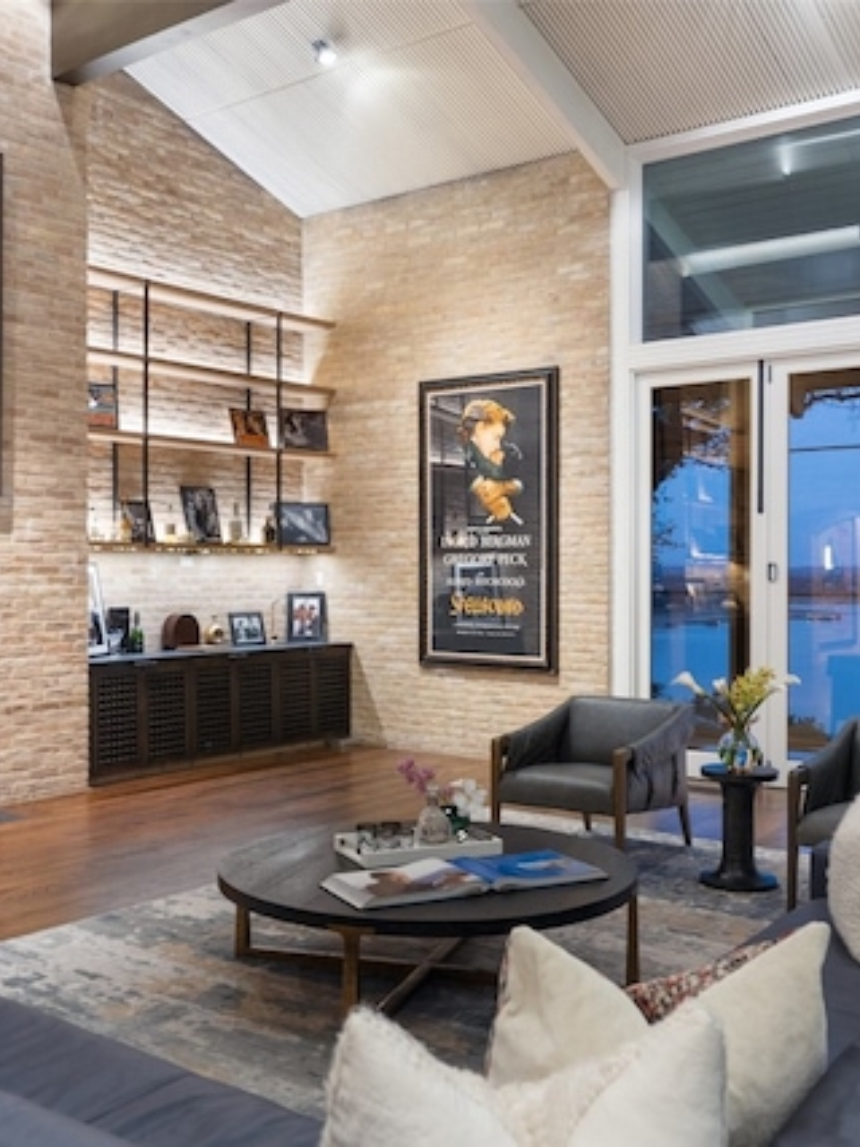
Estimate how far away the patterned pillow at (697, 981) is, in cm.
156.0
